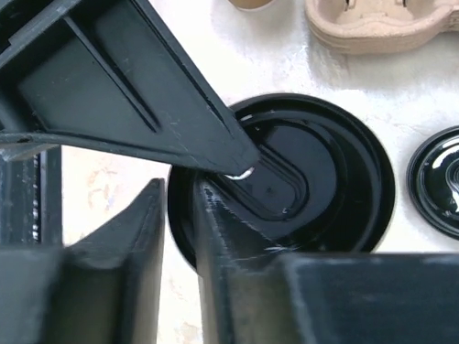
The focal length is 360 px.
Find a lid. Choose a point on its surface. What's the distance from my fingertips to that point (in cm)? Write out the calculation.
Where the fingertips would meet: at (178, 186), depth ≈ 14.9 cm
Lid: at (438, 165), depth ≈ 27.6 cm
Ahead = object depth − fingertip depth = 27.6 − 14.9 = 12.7 cm
Right of the fingertips ≈ 20.0 cm
Down from the fingertips ≈ -0.1 cm
Distance = √(ahead² + right² + down²) = √(12.7² + 20.0² + (-0.1)²) = 23.7 cm
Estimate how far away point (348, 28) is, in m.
0.270
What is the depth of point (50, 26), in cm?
11.4
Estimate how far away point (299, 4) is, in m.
0.366
